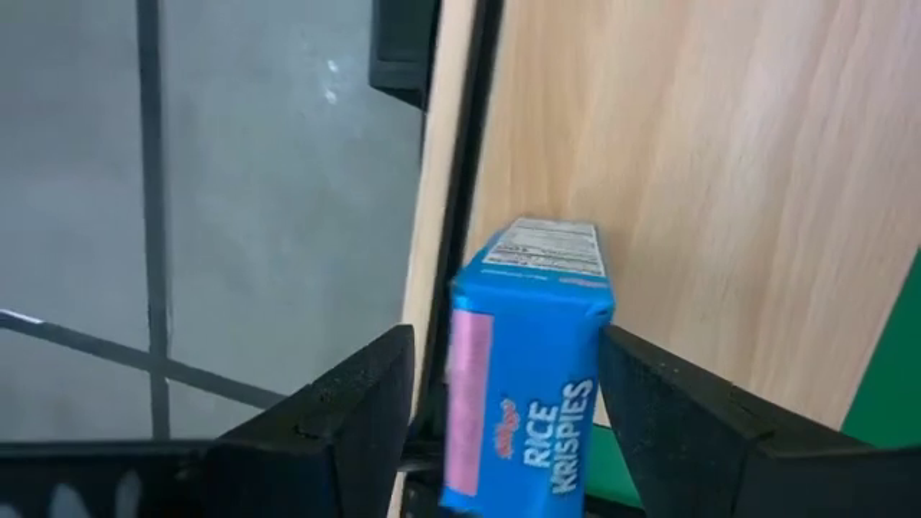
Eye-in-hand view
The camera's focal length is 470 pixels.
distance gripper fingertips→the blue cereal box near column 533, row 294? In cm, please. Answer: 1.6cm
